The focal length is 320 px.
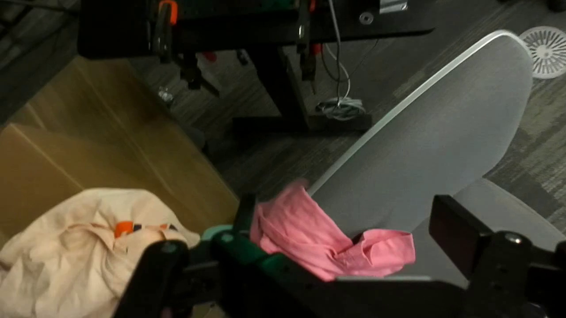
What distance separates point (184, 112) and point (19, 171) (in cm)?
109.1

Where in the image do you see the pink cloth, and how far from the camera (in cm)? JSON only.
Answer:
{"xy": [300, 221], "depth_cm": 34.5}

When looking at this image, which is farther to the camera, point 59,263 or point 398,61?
point 398,61

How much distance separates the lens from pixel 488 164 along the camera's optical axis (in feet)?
1.724

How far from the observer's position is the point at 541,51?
4.425 feet

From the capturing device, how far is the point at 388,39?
1.466m

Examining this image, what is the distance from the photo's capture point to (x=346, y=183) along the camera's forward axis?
0.352 meters

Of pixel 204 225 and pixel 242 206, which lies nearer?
pixel 242 206

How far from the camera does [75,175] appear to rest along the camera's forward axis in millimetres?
524

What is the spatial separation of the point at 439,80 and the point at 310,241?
22.2cm

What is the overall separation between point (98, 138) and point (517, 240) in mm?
884

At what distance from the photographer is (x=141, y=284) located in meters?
0.090

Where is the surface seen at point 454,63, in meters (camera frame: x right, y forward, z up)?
(0.184, 0.351, 0.105)

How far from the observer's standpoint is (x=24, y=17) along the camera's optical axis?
1.829 meters

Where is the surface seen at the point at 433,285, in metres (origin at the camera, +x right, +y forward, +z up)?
(0.043, 0.094, -0.036)

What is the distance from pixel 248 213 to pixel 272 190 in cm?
133.3

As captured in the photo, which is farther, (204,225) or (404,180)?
(204,225)

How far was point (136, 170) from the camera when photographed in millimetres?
746
